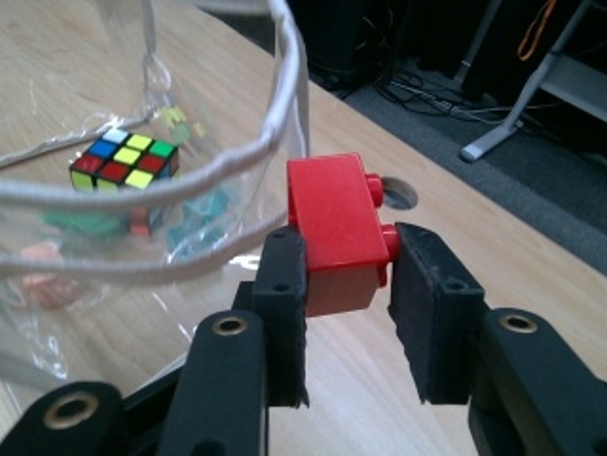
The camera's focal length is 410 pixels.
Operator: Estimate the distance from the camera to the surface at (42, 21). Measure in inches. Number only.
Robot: 20.5
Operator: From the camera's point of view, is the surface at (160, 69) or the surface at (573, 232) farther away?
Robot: surface at (573, 232)
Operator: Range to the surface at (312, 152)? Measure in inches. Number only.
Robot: 17.4
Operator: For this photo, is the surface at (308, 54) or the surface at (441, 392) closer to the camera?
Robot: surface at (441, 392)
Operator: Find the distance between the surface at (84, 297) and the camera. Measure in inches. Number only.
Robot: 11.2
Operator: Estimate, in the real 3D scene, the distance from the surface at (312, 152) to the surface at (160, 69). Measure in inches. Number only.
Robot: 8.6
